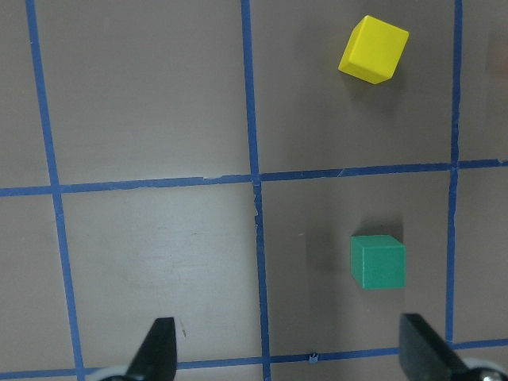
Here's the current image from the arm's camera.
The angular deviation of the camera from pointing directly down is 8°.
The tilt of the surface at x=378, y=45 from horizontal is 0°.
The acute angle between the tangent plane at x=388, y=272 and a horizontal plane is 1°.
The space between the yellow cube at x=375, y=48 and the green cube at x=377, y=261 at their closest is 18 centimetres.
